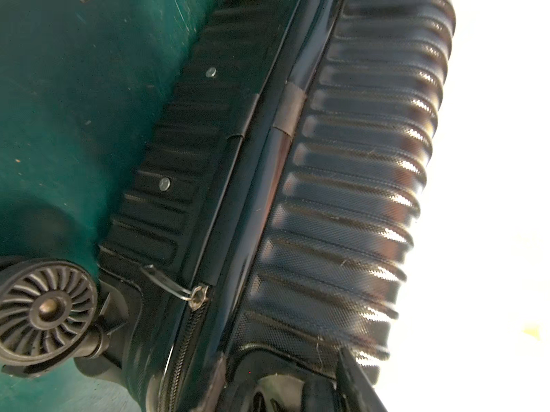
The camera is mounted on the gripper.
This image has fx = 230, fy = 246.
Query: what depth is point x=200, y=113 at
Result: About 0.146m
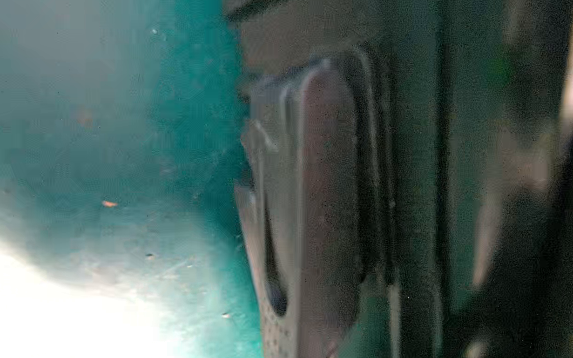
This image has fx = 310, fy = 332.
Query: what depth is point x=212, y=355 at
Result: About 0.142m
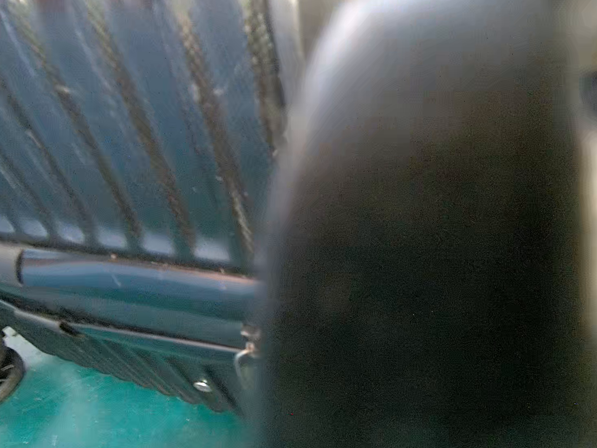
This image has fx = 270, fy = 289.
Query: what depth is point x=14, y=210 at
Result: About 0.093m
